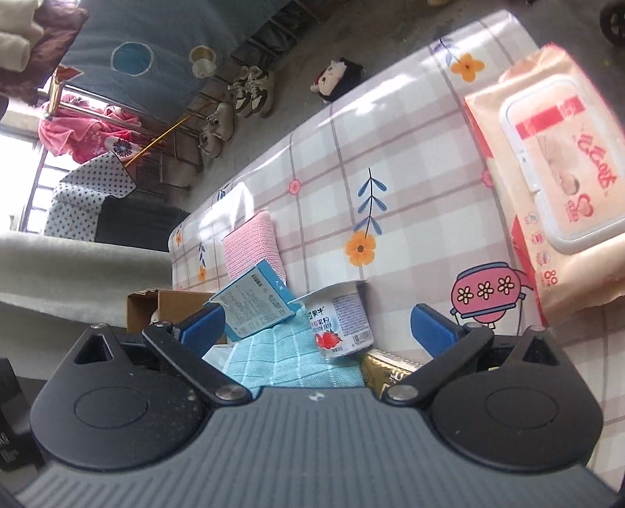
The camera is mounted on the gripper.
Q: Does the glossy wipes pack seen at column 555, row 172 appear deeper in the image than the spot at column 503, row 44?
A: no
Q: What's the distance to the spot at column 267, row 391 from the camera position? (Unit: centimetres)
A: approximately 5.8 cm
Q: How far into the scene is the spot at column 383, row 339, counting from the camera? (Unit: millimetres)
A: approximately 279 mm
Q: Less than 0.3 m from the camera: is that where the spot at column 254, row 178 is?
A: no
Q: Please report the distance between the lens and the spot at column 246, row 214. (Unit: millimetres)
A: approximately 462 mm
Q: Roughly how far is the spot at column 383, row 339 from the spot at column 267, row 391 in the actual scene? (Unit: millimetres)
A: approximately 244 mm
